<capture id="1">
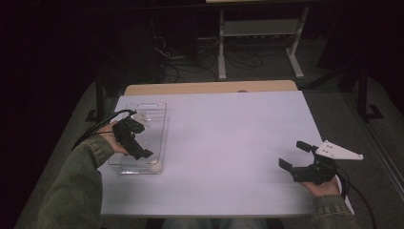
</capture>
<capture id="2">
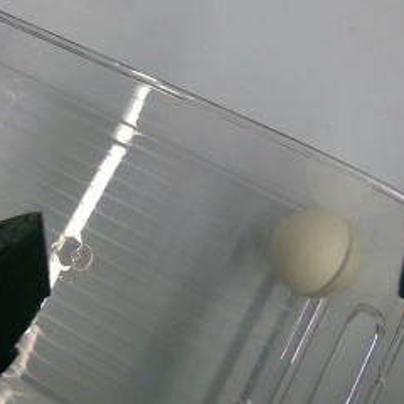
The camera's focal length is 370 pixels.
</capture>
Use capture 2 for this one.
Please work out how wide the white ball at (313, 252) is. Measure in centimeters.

3.7cm

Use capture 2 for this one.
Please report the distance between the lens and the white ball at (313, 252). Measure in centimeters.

15.2cm

